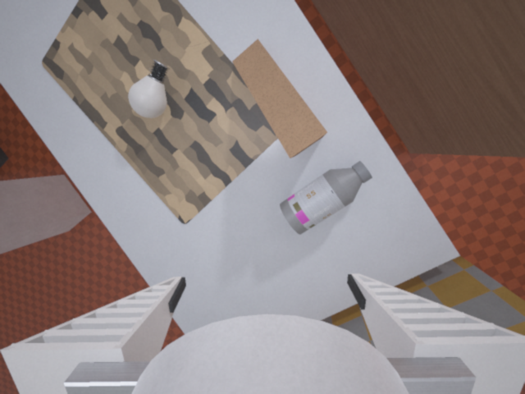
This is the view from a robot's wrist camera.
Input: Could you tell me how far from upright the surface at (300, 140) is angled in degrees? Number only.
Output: 59
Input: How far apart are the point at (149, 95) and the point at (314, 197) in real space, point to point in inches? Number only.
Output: 11
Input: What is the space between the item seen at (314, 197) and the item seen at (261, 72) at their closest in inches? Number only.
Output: 2
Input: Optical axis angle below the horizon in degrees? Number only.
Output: 74
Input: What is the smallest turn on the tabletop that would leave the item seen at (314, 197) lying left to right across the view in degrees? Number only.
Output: 37
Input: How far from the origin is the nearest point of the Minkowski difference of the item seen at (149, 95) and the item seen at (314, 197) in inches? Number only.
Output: 9
